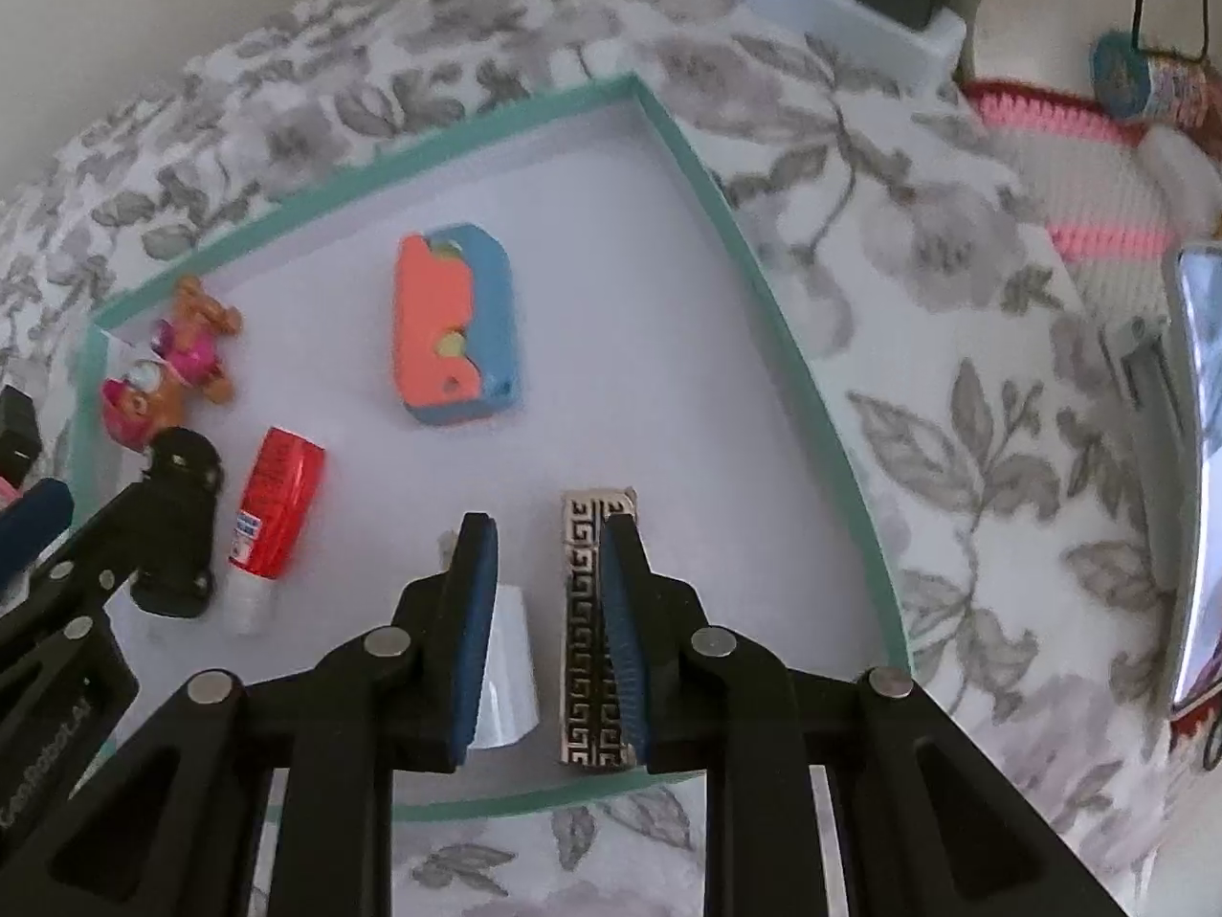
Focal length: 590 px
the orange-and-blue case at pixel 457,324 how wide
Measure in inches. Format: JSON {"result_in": 1.7}
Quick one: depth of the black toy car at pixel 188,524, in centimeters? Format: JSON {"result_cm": 19.3}
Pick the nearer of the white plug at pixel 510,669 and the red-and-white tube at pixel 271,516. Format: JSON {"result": "white plug"}
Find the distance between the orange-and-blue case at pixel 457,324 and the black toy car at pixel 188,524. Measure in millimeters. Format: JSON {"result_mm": 131}
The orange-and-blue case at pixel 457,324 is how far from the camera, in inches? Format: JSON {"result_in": 7.5}
